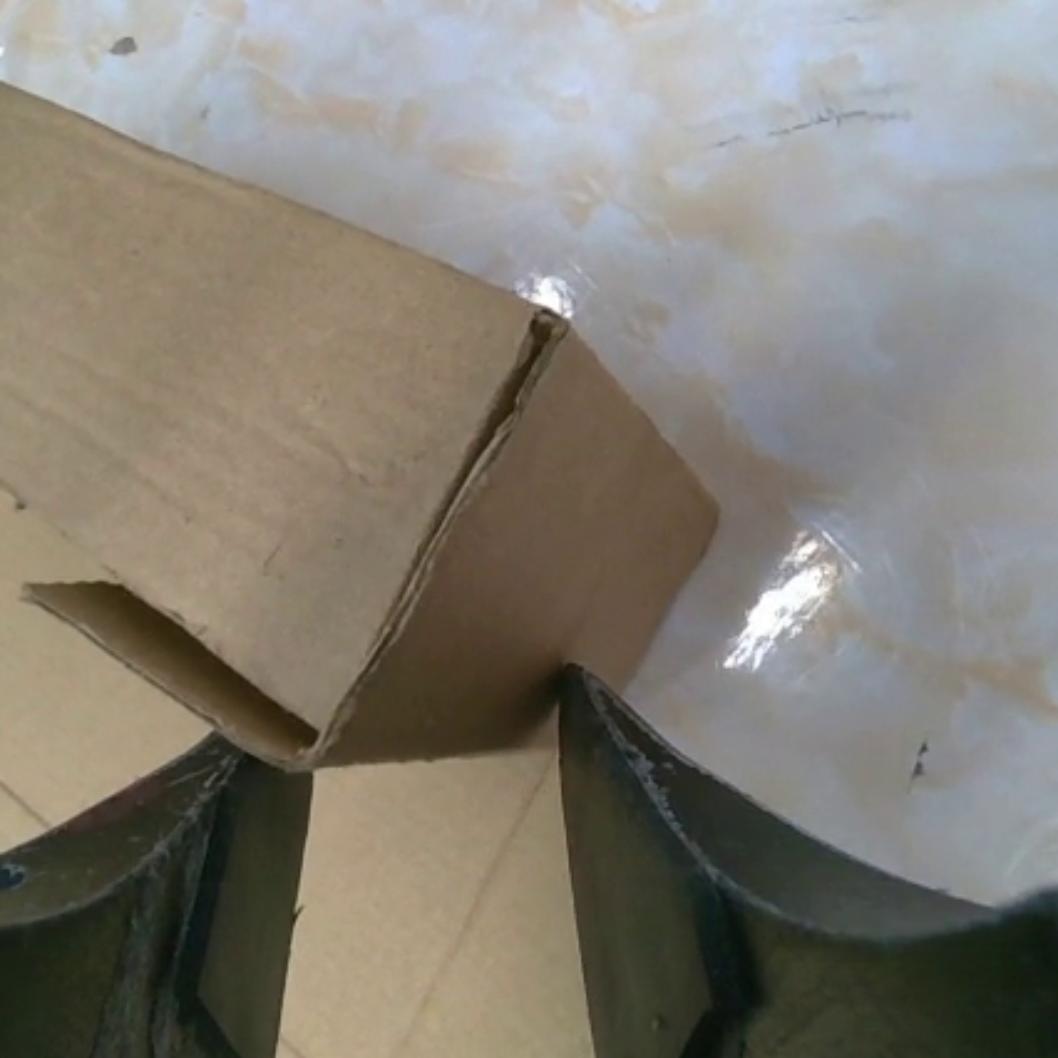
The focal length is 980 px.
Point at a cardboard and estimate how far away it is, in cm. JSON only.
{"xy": [358, 492], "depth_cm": 10.1}
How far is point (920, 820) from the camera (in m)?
0.16
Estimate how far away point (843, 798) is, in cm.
16.2
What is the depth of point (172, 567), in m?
0.11
